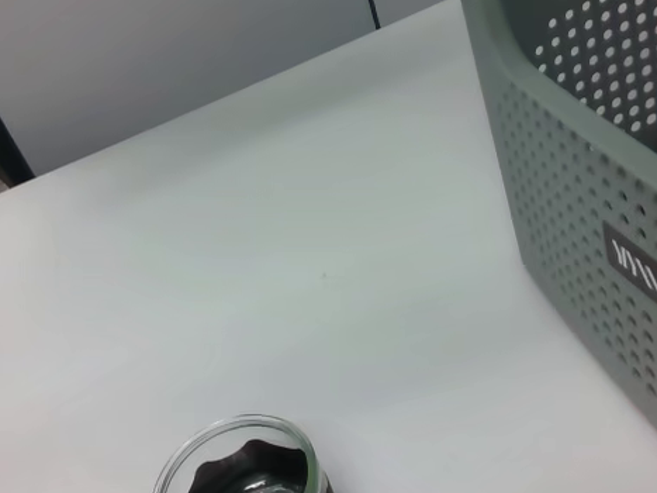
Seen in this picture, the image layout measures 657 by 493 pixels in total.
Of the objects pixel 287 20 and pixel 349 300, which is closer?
pixel 349 300

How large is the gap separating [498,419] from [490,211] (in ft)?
0.519

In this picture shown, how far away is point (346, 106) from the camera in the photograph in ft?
2.230

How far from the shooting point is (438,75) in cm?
67.2

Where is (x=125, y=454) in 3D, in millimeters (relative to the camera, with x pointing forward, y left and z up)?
(457, 109, -112)

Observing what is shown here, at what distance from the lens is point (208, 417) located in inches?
18.07

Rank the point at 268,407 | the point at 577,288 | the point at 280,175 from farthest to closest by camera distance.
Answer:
the point at 280,175 > the point at 268,407 > the point at 577,288

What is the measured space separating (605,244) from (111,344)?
0.322 m

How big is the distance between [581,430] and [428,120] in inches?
11.77

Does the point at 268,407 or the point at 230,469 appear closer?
the point at 230,469

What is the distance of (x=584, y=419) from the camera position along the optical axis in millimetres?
390

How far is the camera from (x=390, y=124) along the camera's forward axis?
63.7 centimetres

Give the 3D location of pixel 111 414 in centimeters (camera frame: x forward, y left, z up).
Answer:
(48.3, 12.4, -9.6)

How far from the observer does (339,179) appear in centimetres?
59.9

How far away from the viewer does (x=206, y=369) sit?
489 mm

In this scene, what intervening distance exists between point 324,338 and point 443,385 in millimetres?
81

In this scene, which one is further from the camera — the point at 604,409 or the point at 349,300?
the point at 349,300

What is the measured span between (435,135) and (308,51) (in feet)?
0.945

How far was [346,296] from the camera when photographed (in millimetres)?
501

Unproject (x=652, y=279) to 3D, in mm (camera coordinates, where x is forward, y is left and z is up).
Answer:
(307, -113, -12)

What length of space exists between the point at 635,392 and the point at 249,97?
0.463 meters

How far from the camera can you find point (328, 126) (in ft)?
2.173

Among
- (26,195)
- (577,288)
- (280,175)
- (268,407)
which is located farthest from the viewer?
(26,195)
